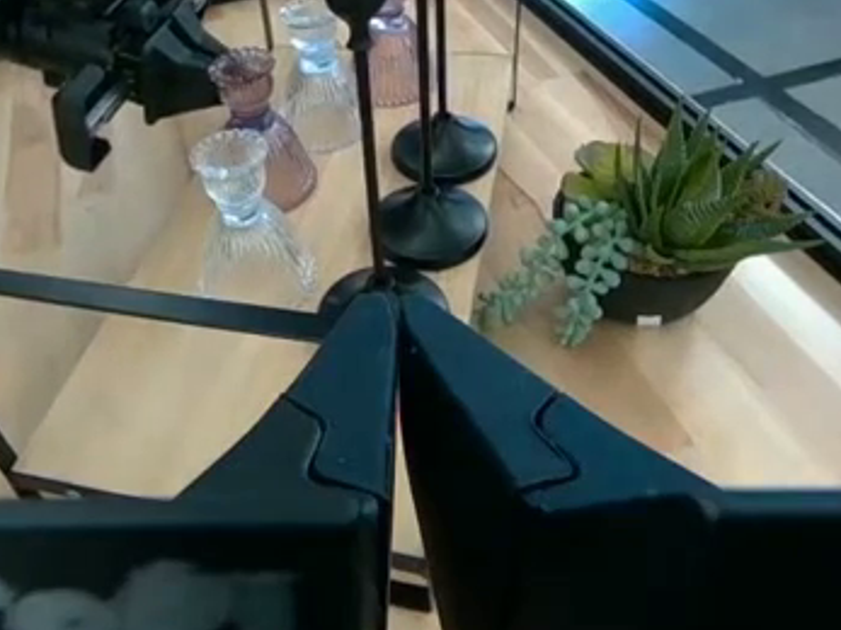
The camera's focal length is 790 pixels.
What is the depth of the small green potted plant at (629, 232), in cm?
41.0
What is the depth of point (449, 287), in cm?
42.6
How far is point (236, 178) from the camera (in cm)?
38.0
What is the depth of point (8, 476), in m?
0.367
